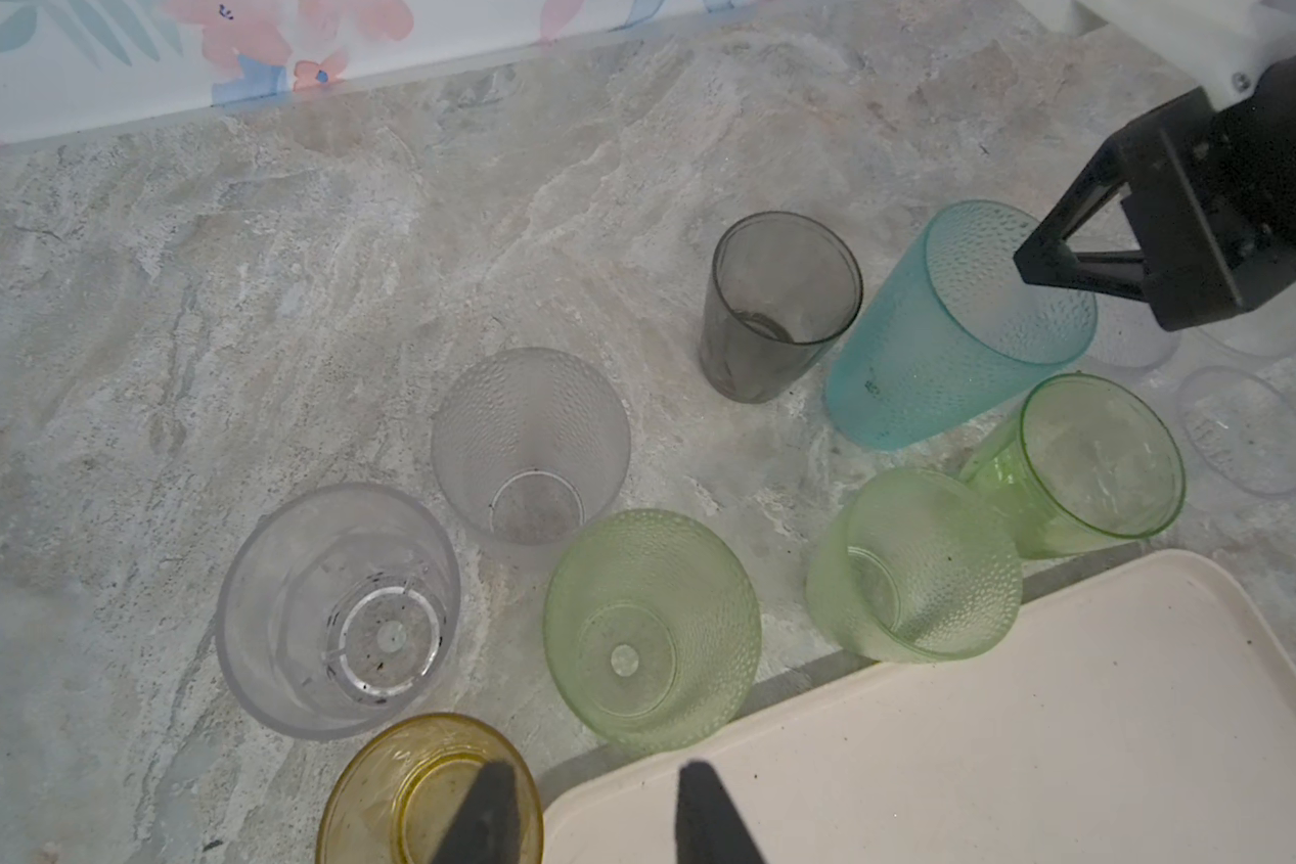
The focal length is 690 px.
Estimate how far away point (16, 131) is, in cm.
44.9
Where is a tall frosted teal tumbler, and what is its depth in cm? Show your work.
Location: (956, 337)
Edges: (894, 268), (998, 404)
Size in pixels = sqrt((998 - 894)^2 + (404 - 268)^2) = 171 px
True size ≈ 7.3 cm
Depth = focal length * true size / size in pixels = 690 * 7.3 / 171 = 29.5 cm
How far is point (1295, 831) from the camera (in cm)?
31.7
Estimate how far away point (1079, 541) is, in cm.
30.2
